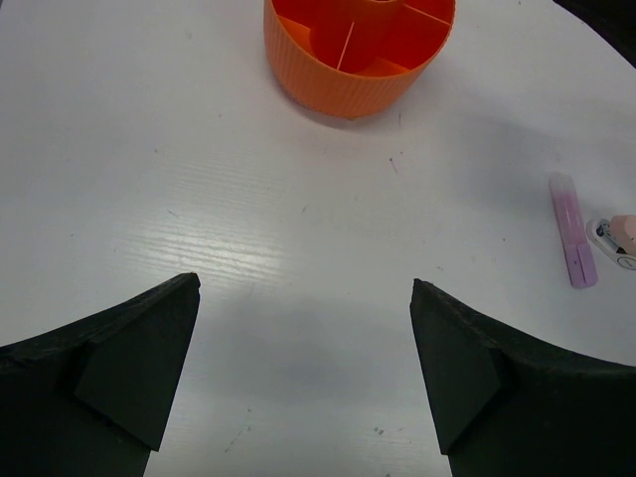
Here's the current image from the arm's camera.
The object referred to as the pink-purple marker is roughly 0.122 m long.
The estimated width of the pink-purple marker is 0.023 m.
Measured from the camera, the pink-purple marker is 0.391 m away.
